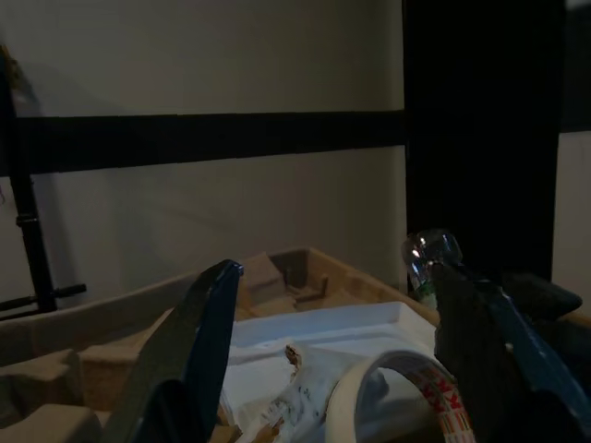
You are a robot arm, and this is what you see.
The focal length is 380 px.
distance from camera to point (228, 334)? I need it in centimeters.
9.2 centimeters.
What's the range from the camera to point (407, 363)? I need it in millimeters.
181 millimeters.
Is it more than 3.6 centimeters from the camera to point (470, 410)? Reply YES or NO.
YES.
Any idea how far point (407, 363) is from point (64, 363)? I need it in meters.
0.210 meters.
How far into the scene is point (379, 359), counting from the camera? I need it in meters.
0.171 meters.
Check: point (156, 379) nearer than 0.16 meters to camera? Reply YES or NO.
YES.
